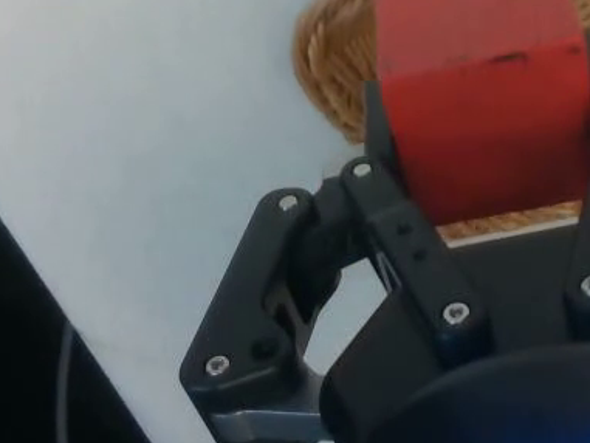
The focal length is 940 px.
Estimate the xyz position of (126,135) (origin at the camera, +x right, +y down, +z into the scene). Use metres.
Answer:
(-0.091, -0.046, 0.518)

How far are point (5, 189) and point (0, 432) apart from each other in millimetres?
612

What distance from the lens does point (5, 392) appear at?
110.3 cm

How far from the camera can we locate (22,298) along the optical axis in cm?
106.7

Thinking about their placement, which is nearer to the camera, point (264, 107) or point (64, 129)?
point (264, 107)

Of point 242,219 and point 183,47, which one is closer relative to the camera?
point 183,47

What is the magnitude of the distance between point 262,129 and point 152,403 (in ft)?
0.914

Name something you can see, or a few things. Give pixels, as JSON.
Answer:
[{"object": "red block", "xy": [485, 81]}]

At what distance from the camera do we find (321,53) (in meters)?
0.383

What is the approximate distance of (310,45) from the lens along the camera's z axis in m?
0.380

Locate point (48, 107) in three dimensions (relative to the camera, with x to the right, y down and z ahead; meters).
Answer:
(-0.131, -0.061, 0.514)

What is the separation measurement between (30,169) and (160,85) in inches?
4.25

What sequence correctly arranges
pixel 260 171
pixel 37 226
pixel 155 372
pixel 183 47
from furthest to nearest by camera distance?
pixel 155 372 → pixel 37 226 → pixel 260 171 → pixel 183 47

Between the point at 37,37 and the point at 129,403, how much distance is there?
0.308m

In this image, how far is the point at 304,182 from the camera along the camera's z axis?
1.689 ft

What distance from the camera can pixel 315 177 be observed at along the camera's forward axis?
51.0 centimetres

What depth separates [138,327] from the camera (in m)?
0.632

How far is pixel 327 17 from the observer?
0.371 metres
